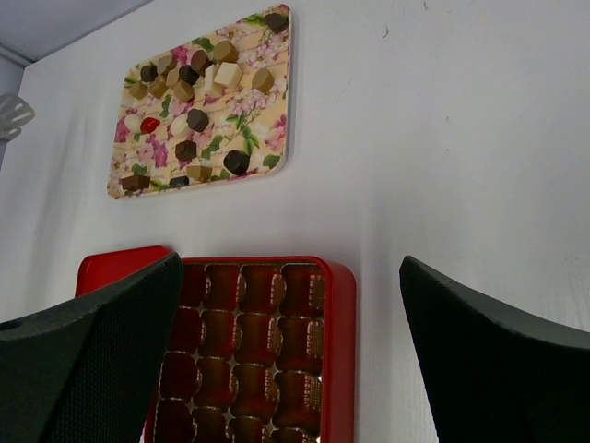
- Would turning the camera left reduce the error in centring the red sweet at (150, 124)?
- yes
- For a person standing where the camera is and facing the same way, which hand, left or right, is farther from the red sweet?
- right
